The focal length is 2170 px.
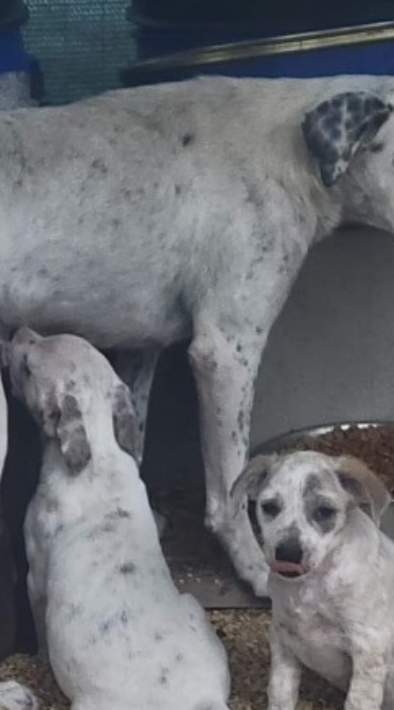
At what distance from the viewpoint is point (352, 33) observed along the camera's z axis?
543 cm

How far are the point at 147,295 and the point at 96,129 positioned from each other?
392 millimetres

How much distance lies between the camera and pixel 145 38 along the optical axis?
5765 millimetres

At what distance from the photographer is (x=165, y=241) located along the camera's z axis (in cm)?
497

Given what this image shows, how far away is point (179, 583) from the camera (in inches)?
203

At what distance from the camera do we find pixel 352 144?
4906mm

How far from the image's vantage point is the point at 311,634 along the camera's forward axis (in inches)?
170

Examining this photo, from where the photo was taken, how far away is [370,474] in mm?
4256

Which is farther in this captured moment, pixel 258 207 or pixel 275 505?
pixel 258 207

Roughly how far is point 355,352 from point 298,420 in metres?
0.23

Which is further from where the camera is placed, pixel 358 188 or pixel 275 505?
pixel 358 188

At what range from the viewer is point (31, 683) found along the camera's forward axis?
4.77 meters

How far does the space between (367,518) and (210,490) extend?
927mm

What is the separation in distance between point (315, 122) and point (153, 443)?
45.5 inches

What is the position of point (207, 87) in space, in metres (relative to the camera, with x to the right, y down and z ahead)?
(0.02, -0.63, 5.19)

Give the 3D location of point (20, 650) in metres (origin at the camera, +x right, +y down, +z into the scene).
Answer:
(-0.40, 0.67, 4.92)

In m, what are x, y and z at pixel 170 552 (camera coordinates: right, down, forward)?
(-0.07, 0.49, 5.34)

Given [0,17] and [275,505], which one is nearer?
[275,505]

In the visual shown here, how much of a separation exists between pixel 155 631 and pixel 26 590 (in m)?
0.76

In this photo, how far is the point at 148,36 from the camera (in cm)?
575

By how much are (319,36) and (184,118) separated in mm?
533
